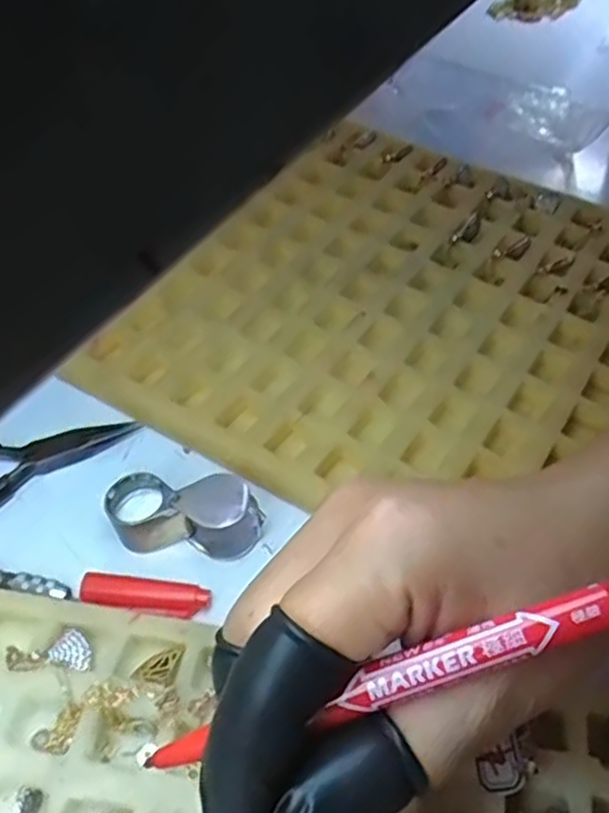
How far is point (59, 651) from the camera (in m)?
0.233
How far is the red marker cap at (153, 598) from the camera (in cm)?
26.5
